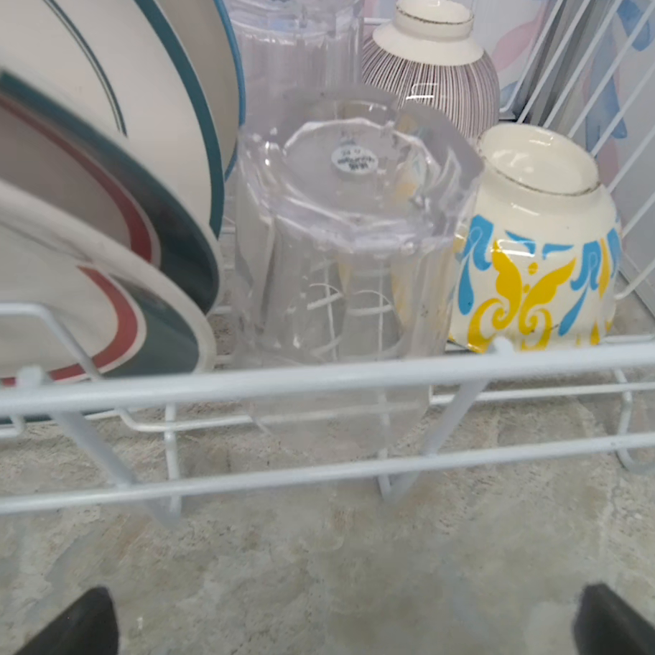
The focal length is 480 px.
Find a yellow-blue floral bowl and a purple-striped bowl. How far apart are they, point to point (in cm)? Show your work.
Yellow-blue floral bowl: at (539, 243), depth ~ 19.0 cm
Purple-striped bowl: at (429, 69), depth ~ 28.9 cm
Gap in the image plane ~ 11.9 cm
Depth gap = 28.9 - 19.0 = 9.9 cm
Distance = sqrt(gap in the image plane**2 + depth gap**2) = sqrt(11.9**2 + 9.9**2) = 15.5 cm
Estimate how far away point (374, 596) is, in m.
0.172
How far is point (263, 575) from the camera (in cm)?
17.2
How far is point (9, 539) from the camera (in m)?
0.172
